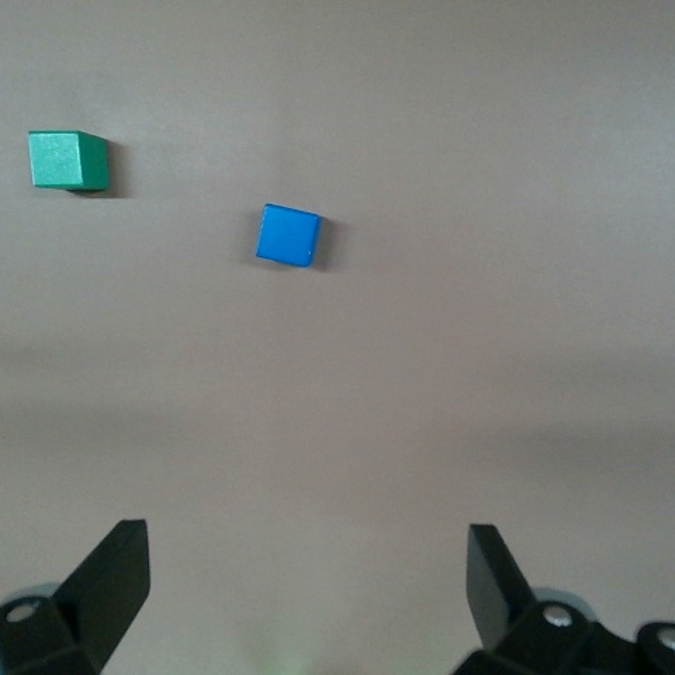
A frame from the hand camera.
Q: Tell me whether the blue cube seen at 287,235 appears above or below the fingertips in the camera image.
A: Above.
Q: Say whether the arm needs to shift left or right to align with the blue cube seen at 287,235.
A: Left.
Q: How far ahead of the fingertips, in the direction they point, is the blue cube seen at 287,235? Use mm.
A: 354 mm.
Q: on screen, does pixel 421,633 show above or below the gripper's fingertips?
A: Below.
